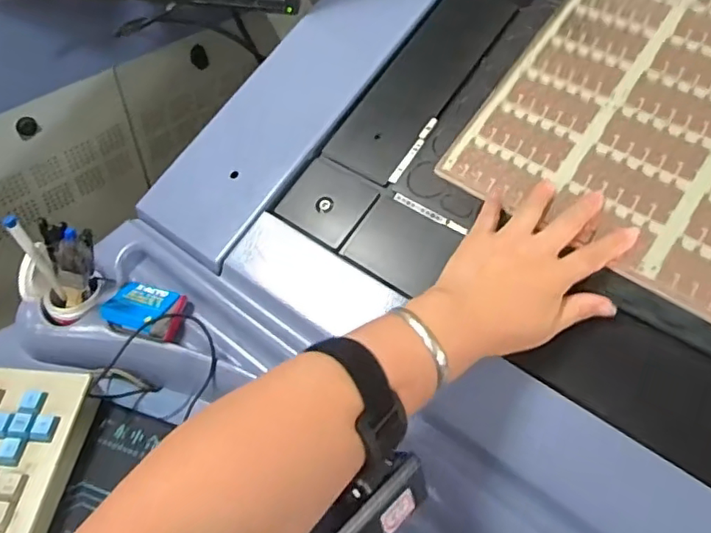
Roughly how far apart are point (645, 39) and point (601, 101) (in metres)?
0.08

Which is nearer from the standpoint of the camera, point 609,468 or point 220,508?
point 220,508

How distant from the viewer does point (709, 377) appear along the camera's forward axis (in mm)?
410

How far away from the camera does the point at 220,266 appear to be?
0.53 m

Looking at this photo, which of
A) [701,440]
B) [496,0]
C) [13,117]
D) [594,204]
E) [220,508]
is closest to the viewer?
[220,508]

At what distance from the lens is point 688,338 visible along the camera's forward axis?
0.42 m

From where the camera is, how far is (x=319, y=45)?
58.8cm

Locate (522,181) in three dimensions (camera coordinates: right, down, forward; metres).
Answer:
(0.141, -0.074, 0.485)

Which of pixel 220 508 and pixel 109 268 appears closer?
pixel 220 508

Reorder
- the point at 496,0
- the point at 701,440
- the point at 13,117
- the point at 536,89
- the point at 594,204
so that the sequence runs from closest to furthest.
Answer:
the point at 701,440 < the point at 594,204 < the point at 536,89 < the point at 496,0 < the point at 13,117

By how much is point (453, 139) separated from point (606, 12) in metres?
0.20

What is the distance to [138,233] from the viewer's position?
0.56 m

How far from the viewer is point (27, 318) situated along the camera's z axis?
0.55 metres

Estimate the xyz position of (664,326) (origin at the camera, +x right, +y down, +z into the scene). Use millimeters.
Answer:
(218, 39, 426)

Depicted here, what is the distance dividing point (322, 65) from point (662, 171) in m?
0.33

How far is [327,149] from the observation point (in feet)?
1.79

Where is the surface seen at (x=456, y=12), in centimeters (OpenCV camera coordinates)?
(10.6, -26.9, 57.6)

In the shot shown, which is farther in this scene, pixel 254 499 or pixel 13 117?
pixel 13 117

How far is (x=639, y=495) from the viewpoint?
419mm

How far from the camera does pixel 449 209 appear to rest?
0.49 metres

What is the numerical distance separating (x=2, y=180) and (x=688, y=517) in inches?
38.59

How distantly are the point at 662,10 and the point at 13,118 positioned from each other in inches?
34.77

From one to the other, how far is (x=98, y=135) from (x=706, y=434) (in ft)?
3.17
